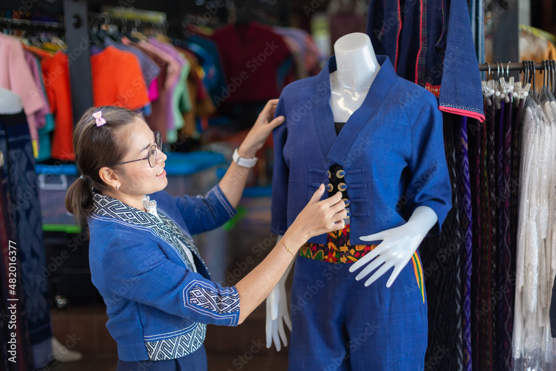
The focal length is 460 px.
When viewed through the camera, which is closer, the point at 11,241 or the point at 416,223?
the point at 416,223

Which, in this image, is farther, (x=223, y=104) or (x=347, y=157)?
(x=223, y=104)

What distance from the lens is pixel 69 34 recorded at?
2.65 meters

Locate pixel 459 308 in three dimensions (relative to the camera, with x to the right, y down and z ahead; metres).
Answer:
(0.65, 0.44, 1.65)

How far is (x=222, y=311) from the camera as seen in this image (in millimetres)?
1229

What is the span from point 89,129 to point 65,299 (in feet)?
6.52

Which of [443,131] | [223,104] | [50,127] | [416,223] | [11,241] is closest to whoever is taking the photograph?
[416,223]

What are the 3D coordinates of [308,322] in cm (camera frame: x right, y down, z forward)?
(9, 42, 141)

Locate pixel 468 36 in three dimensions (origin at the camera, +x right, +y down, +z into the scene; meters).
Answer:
(0.63, -0.50, 1.52)

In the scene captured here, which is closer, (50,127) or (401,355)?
(401,355)

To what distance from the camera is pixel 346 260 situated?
1375 millimetres

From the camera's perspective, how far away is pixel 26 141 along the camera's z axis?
2.17 metres

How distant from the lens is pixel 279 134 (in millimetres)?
1581

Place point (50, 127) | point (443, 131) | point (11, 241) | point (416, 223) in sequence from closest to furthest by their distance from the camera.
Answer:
1. point (416, 223)
2. point (443, 131)
3. point (11, 241)
4. point (50, 127)

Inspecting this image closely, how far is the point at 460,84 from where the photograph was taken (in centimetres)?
147

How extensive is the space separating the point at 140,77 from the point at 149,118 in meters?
0.38

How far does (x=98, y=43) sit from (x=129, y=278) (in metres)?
2.25

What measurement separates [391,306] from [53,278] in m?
2.35

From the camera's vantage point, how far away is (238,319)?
1.24 m

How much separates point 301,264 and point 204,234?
168 cm

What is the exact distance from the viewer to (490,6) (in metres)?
2.43

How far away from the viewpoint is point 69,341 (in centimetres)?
272

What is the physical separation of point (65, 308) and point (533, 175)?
2666 millimetres
